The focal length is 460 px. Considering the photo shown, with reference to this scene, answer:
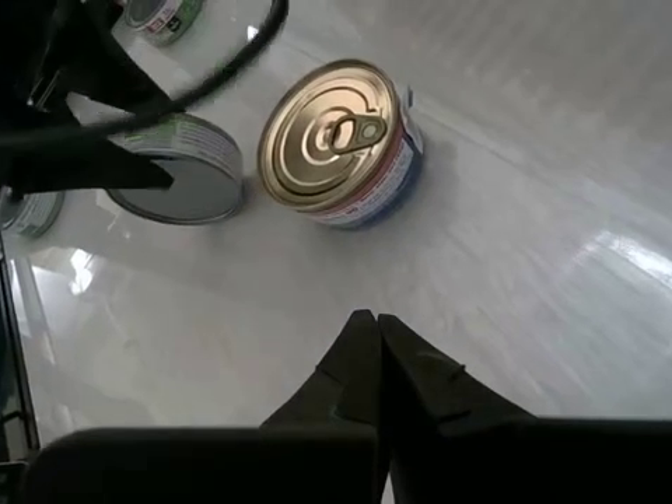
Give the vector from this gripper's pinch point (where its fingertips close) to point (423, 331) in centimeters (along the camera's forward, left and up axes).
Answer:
(10.6, -3.2, -1.9)

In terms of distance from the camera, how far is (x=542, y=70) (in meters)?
0.223

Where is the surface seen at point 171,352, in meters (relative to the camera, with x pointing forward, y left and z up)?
(0.313, 0.115, -0.070)

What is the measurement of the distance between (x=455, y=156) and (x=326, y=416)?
0.200m

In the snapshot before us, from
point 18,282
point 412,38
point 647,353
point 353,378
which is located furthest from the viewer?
point 18,282

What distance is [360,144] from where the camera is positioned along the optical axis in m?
0.222

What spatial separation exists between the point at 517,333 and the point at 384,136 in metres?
0.108

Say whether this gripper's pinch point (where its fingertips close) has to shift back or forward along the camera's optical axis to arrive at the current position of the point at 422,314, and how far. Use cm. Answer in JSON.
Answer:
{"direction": "forward", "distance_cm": 10.9}

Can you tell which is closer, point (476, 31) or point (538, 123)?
point (538, 123)

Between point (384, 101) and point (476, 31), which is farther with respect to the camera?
point (476, 31)

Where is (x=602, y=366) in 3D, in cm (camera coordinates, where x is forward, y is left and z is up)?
(17.1, -10.1, -4.3)

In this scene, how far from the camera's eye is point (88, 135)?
0.225 meters

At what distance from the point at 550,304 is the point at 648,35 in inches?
5.03

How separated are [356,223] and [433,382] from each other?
181mm

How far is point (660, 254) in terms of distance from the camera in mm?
172

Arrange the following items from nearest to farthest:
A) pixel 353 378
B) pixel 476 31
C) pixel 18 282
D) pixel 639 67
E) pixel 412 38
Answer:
pixel 353 378 → pixel 639 67 → pixel 476 31 → pixel 412 38 → pixel 18 282

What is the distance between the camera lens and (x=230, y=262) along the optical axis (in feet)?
1.009

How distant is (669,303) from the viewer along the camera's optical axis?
16.6cm

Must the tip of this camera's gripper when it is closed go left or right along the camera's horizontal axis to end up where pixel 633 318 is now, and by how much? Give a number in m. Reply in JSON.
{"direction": "right", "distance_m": 0.103}

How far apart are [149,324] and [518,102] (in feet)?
0.944

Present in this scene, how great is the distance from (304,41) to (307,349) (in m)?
0.231

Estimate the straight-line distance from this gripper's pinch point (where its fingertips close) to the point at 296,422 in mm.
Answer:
53

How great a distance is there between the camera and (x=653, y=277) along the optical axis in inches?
6.73

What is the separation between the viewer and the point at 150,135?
258mm

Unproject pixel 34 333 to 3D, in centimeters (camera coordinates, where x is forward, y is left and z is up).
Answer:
(43.7, 29.8, -8.1)

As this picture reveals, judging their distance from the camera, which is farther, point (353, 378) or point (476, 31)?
point (476, 31)

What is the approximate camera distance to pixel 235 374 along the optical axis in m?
0.273
